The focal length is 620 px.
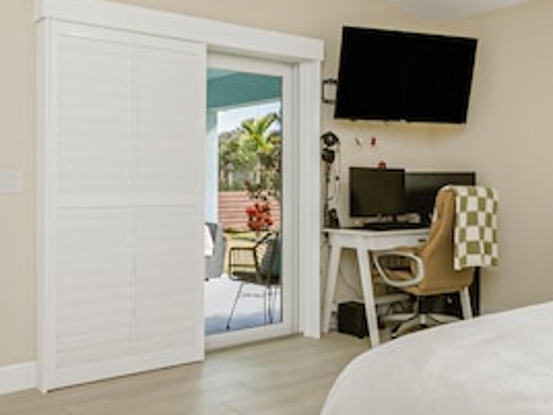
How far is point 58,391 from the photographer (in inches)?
125

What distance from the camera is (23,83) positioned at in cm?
315

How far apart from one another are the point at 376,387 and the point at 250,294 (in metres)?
3.23

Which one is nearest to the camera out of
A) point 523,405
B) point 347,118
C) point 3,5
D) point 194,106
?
point 523,405

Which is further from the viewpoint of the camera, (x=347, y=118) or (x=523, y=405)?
(x=347, y=118)

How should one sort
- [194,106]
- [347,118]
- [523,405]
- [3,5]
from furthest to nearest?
[347,118], [194,106], [3,5], [523,405]

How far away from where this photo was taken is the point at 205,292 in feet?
13.5

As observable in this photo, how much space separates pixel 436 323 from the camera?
4501mm

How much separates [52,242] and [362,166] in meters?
2.39

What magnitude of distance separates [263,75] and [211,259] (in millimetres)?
1326

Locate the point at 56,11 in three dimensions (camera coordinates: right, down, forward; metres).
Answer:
(-1.13, -1.01, 3.11)

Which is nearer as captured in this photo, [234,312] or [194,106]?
[194,106]

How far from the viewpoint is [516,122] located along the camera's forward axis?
15.0 feet

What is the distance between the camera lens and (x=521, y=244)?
15.0 ft

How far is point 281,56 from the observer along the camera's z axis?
13.7 ft

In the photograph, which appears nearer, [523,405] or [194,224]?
[523,405]

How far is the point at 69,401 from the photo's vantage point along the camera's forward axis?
3048 millimetres

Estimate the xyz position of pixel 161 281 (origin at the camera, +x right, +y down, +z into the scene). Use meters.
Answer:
(-0.67, 0.43, 3.59)

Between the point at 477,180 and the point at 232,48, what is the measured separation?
7.24 ft

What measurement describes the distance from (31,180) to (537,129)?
3388mm

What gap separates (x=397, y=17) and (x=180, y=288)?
9.06 feet

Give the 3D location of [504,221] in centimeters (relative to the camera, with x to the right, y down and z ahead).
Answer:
(168, 10, 467)

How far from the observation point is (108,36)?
3326mm
